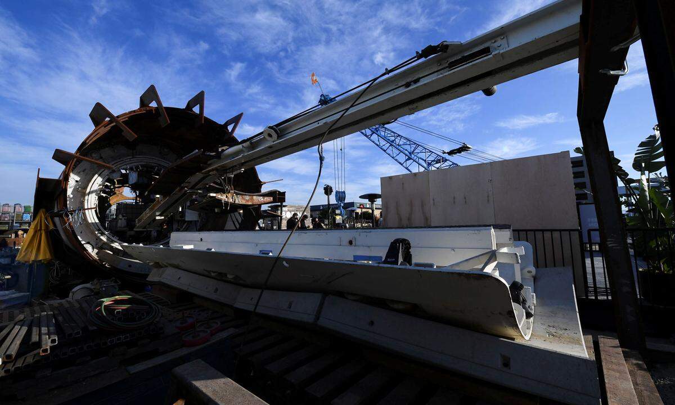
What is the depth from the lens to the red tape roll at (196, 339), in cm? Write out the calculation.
Edges: (182, 342), (211, 333)
True span parallel to the image plane: about 30.6 cm
Apparent span = sqrt((211 - 182)^2 + (342 - 333)^2) = 30 px
Focal length: about 280 px
Distance = focal length * true span / apparent span = 280 * 30.6 / 30 = 285.6 cm
